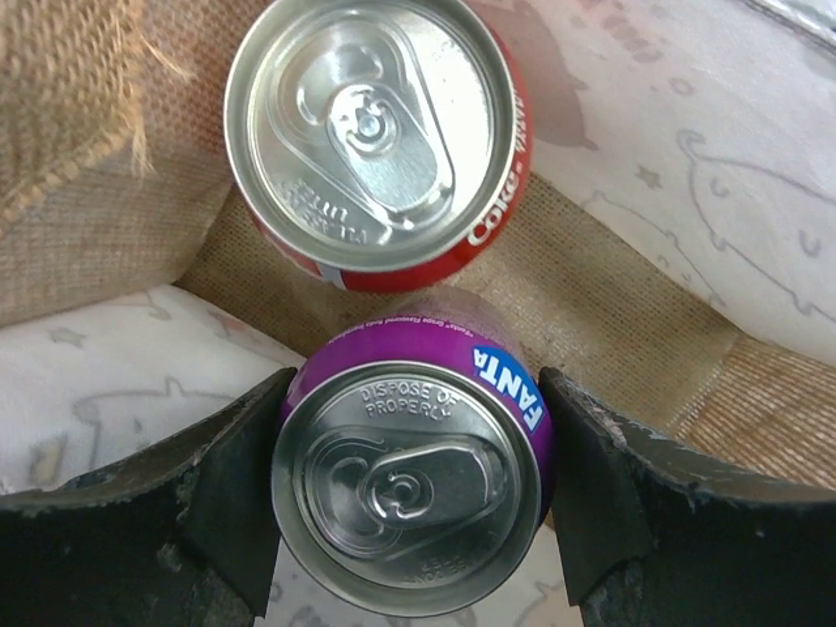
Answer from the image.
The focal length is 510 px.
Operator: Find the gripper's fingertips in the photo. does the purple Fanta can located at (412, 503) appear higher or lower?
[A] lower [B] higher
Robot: A
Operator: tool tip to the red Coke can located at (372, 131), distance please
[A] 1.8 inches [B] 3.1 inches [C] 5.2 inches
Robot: B
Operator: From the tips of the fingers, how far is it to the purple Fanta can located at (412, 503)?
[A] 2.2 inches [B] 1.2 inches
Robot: A
